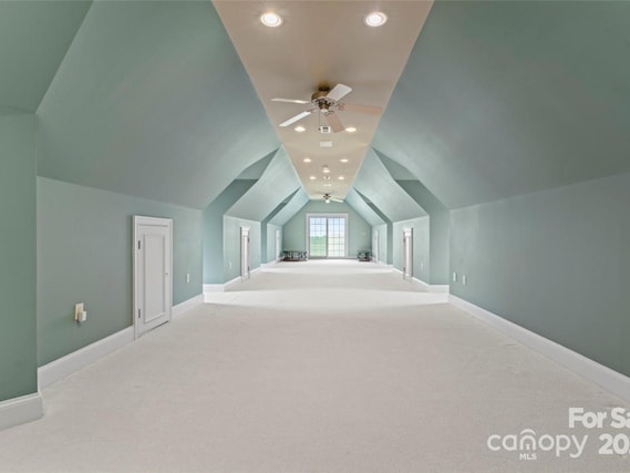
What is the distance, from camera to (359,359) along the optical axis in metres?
3.86

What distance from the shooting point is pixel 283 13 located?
3.05 meters

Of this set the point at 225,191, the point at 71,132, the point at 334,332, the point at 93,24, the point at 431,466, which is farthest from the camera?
the point at 225,191

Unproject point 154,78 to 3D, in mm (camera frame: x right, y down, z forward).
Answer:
(-1397, -1381, 3336)

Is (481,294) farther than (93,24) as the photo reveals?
Yes

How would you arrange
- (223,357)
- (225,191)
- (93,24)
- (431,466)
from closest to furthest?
(431,466) → (93,24) → (223,357) → (225,191)

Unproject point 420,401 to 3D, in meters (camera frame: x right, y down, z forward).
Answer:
(0.80, 1.26, 2.84)

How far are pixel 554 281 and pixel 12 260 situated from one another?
186 inches

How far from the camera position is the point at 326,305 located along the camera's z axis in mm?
7040

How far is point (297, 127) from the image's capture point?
6.00 m

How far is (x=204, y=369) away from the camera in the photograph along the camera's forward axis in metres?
3.63

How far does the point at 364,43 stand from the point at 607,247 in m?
2.79

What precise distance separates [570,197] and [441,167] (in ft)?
7.61

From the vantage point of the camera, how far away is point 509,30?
2623 mm

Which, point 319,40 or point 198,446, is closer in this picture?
point 198,446

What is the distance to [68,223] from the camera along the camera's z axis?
3.60m

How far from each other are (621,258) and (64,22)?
427cm

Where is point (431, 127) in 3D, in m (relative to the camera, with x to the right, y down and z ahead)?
(1.50, -1.40, 4.80)

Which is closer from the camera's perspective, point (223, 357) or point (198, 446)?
point (198, 446)

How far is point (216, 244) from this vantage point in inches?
360

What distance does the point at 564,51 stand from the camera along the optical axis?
7.92ft

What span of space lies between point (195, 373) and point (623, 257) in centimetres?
377

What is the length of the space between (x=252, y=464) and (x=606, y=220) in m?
3.31
